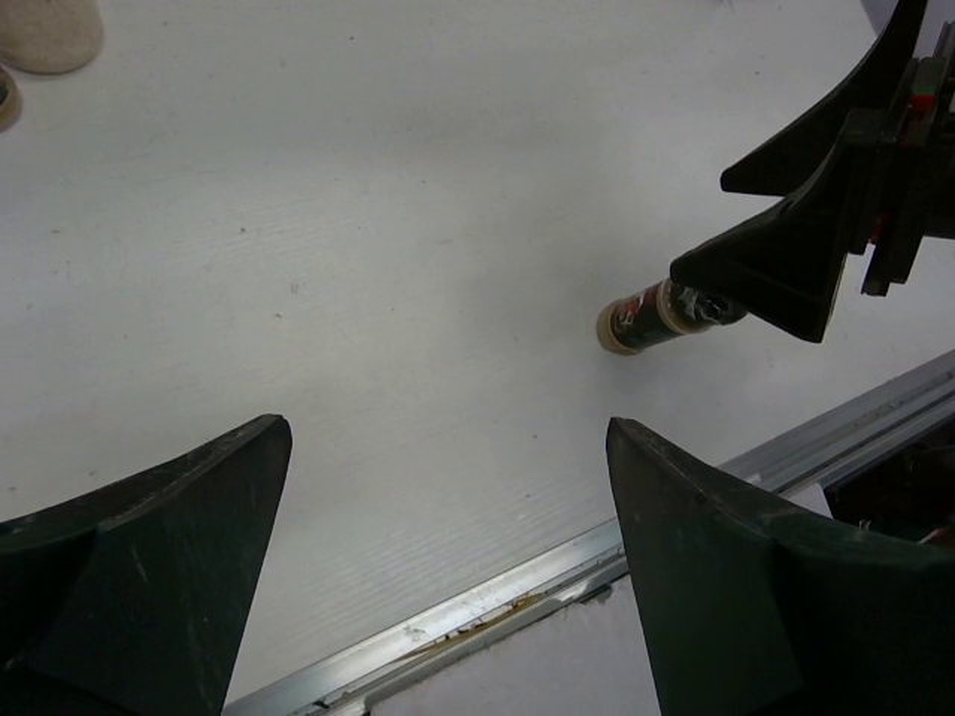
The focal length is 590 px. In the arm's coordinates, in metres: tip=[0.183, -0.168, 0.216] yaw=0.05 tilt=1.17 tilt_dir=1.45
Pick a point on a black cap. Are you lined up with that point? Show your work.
Black cap: pixel (708, 306)
Going straight down, the gripper lands at: (328, 477)
Gap right in the picture ≈ 0.181 m
Gap up in the picture ≈ 0.088 m
Picture right, in the arm's axes = (cos(yaw), sin(yaw)) = (cos(0.05), sin(0.05)) = (0.999, 0.050)
Picture up, in the arm's axes = (-sin(yaw), cos(yaw)) = (-0.050, 0.999)
Move = gap right × picture right + gap up × picture up = 0.181 × (0.999, 0.050) + 0.088 × (-0.050, 0.999) = (0.176, 0.097) m
New position = tip + move = (0.183, -0.168) + (0.176, 0.097) = (0.359, -0.071) m
Length of the move = √(0.176² + 0.097²) = 0.201 m
Lined up (within 0.02 m)? 0.201 ≥ 0.02, so no
